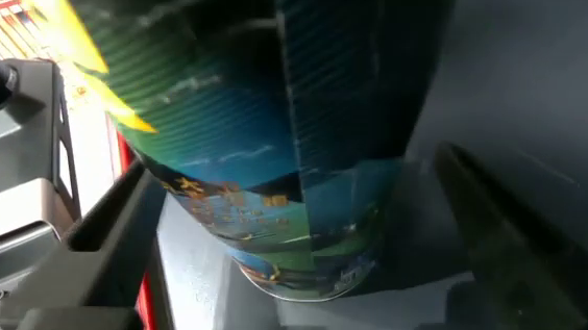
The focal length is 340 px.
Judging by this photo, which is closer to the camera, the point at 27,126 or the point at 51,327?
the point at 51,327

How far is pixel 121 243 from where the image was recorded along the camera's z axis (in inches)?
3.26

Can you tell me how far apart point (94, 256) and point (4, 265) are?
311mm

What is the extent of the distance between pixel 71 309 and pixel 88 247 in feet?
0.065

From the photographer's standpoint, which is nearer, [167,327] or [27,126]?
[167,327]

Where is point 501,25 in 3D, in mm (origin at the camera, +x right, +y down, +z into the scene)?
(126, -85, 206)

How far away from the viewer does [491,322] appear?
12.8 centimetres

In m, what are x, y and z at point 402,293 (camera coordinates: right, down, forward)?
(0.043, 0.050, 0.135)

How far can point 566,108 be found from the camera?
17.1 cm

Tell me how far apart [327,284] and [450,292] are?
0.052m

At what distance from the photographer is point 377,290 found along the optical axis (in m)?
0.137

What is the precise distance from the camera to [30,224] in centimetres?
29.4

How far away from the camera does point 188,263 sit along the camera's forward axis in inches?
5.94

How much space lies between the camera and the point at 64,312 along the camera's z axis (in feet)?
0.211

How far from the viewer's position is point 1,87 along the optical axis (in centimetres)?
36.1

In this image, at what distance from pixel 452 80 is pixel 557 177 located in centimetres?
6.9

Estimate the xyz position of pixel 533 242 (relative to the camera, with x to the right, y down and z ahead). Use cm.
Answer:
(5.4, 1.8, 7.8)

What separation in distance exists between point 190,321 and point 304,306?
4.7 centimetres

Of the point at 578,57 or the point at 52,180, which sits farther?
the point at 52,180

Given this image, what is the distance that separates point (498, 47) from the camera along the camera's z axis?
0.647 ft

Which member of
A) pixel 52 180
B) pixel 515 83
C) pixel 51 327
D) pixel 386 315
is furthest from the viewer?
pixel 52 180

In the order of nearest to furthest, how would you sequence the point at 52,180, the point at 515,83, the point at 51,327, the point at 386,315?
the point at 51,327 < the point at 386,315 < the point at 515,83 < the point at 52,180
